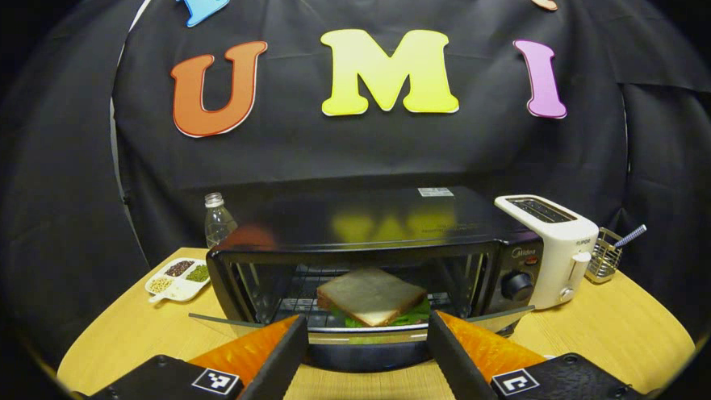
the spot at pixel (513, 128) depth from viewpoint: 0.531 m
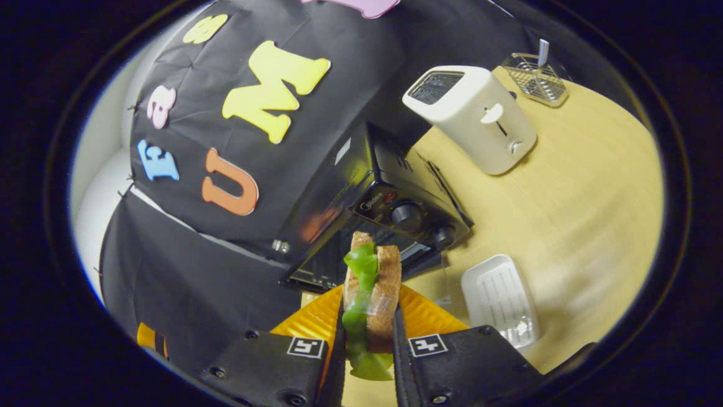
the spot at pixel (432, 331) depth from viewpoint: 0.070 m
